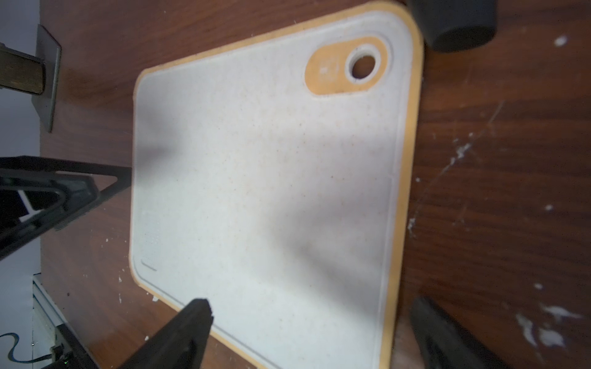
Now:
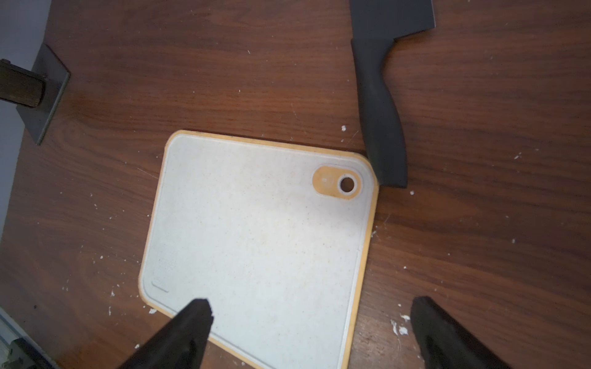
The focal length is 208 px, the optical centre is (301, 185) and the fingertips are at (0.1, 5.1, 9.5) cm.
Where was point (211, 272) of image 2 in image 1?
[194, 242]
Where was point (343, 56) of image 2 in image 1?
out of view
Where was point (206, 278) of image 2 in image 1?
[190, 249]
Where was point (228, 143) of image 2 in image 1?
[193, 66]
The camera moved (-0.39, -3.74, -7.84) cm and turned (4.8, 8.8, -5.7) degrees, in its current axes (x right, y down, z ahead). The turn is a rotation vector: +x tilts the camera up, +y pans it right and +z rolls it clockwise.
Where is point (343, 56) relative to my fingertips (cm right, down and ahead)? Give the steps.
Same point in image 1: out of view, so can't triangulate
Estimated depth: about 19.8 cm
Right of the camera: about 4.0 cm
Down from the camera: about -11.4 cm
Offset = (right, down, depth) - fingertips = (4.0, -11.4, 19.8) - (0.1, 5.1, 9.5) = (3.9, -16.5, 10.3) cm
Between the fingers? no
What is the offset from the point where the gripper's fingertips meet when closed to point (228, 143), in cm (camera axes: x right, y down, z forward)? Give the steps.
Same point in image 1: (193, 66)
Lens distortion: small
With the camera's turn undone = (193, 66) rotated by (-4.8, -8.8, 5.7) degrees = (168, 67)
Disparity in y = 67 - 143 = -76 px
Pixels from centre = 67 - 185 = -118 px
Depth = (focal length * move down - pixels from centre * move ahead) / disparity = (208 * (-3.74) - (-118) * (-7.84)) / (-76) = (-777.92 - 925.12) / (-76) = -1703.04 / (-76) = 22.4 cm
Right of the camera: about -7.9 cm
Down from the camera: about -4.2 cm
Offset = (right, down, depth) - fingertips = (-7.9, -4.2, 22.4) - (0.1, 5.1, 9.5) = (-8.0, -9.3, 12.9) cm
Between the fingers? no
